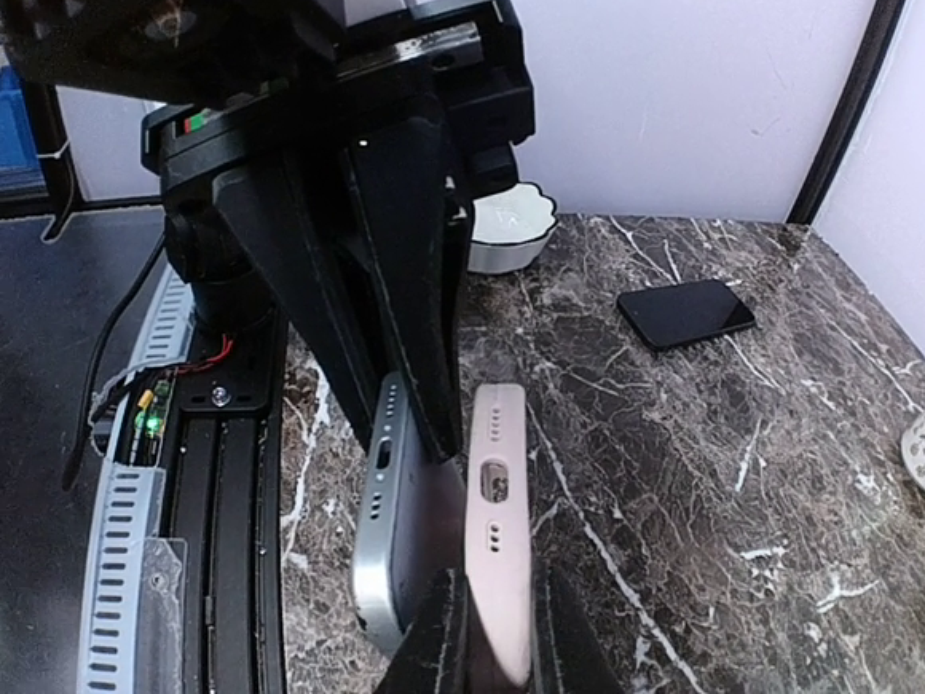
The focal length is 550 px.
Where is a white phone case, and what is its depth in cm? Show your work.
Position in the image: (498, 533)
Edges: (466, 537), (530, 537)
Apparent size = 530 − 466 = 64 px
True size ≈ 1.1 cm
Distance = focal length × true size / apparent size = 550 × 1.1 / 64 = 9.5 cm
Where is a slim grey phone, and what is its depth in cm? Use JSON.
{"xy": [409, 538], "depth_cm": 9.4}
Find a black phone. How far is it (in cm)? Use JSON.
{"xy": [681, 315], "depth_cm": 49.8}
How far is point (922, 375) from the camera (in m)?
0.502
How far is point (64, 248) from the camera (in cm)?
44.9
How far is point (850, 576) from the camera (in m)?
0.314
